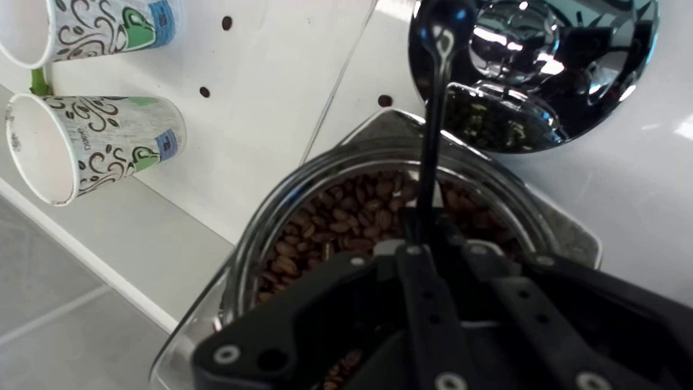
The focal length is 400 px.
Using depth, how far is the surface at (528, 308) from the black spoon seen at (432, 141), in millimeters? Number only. 62
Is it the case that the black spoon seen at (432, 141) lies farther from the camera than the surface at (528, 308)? Yes.
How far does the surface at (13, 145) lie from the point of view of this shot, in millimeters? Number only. 323
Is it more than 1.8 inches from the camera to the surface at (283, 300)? Yes.
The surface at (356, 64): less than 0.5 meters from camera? Yes.
